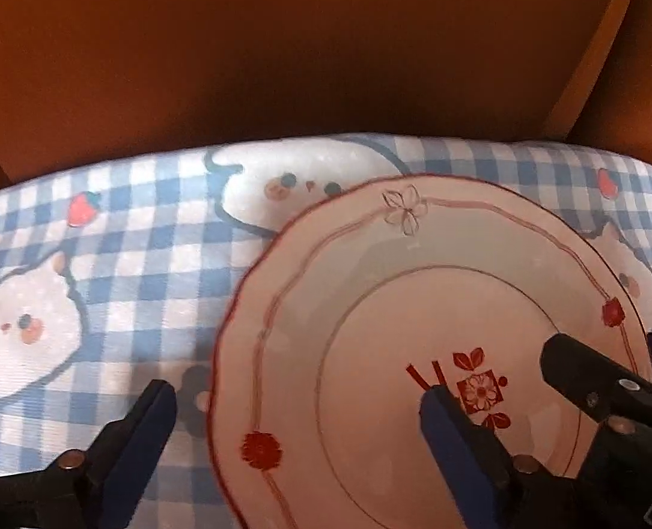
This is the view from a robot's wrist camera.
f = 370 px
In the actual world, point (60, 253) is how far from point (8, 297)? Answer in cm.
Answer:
4.2 centimeters.
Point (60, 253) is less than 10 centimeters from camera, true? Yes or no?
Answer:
No.
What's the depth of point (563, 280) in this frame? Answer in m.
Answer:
0.140 meters.
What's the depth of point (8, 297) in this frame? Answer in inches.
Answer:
5.8 inches.
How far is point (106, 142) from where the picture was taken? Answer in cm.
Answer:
18.7 centimeters.
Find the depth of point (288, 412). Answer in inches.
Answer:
4.4 inches.
